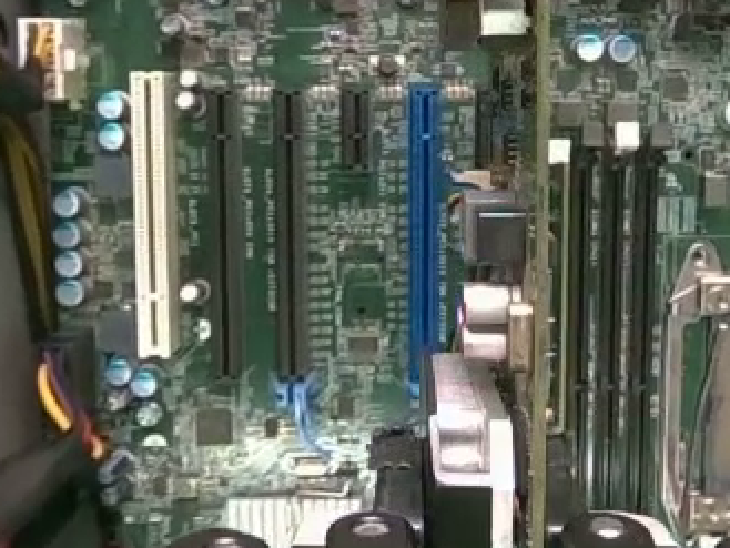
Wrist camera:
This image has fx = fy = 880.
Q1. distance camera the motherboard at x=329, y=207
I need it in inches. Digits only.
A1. 10.7

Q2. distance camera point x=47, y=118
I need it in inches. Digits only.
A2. 10.7

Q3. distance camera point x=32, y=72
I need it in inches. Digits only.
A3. 8.9

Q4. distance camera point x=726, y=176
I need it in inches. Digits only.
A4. 10.3

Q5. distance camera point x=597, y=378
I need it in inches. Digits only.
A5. 10.9

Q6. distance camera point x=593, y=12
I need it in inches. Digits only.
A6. 10.2

